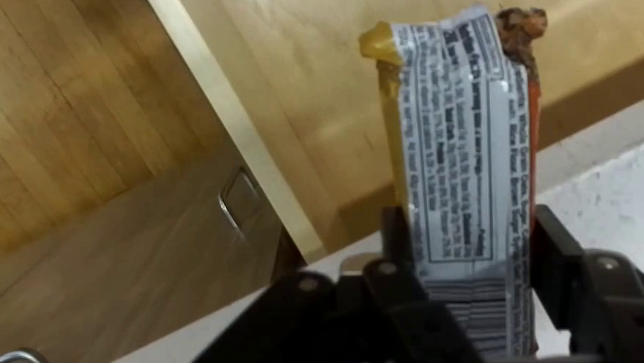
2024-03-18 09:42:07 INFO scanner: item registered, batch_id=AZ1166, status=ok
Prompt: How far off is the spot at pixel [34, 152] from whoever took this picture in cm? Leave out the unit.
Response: 108.7

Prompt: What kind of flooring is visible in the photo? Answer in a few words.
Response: Wooden plank flooring

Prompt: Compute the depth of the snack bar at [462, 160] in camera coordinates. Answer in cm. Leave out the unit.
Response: 14.0

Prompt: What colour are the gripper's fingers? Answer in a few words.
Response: Black

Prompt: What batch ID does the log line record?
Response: The log line records the batch ID AZ1166.

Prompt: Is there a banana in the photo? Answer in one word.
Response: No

